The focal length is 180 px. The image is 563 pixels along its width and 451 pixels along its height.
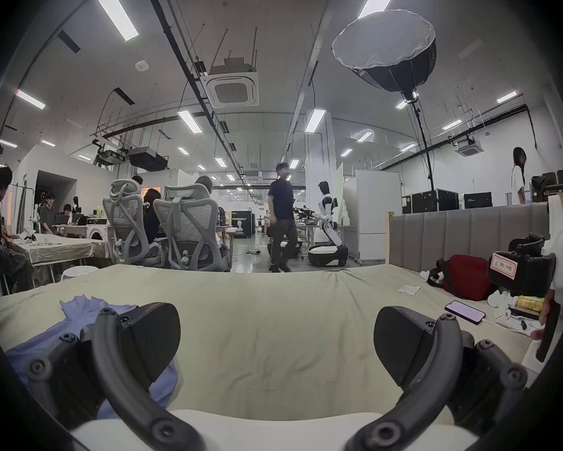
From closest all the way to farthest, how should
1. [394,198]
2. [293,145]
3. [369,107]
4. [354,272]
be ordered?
1. [354,272]
2. [394,198]
3. [369,107]
4. [293,145]

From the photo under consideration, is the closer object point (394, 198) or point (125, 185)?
point (125, 185)

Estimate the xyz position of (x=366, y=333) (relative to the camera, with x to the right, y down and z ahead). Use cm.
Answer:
(23.1, 29.2, 38.8)

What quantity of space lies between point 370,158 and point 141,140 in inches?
382.74

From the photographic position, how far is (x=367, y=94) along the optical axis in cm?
430.1

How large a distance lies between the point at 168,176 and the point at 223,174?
2473mm

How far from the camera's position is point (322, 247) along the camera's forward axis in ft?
10.445

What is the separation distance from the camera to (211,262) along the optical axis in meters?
1.280

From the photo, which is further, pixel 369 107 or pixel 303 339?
pixel 369 107

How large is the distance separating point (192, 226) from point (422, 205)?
4608mm

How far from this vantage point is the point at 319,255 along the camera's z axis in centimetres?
295.8

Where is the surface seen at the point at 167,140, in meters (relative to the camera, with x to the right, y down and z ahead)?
(-4.642, -3.426, 5.701)

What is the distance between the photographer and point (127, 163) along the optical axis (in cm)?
509.6

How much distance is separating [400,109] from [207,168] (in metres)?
8.286

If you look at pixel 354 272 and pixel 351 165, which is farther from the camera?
pixel 351 165

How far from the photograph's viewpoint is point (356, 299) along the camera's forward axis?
24.14 inches

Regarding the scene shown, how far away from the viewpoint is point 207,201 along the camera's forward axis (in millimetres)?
1082

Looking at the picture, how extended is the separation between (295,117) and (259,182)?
11.424ft

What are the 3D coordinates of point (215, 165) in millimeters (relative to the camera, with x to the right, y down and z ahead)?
(-2967, -2677, 7288)

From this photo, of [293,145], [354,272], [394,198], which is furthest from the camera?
[293,145]

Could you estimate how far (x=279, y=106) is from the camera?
17.023 ft

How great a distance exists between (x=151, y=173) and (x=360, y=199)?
7.281 meters

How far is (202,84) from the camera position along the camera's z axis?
2308mm
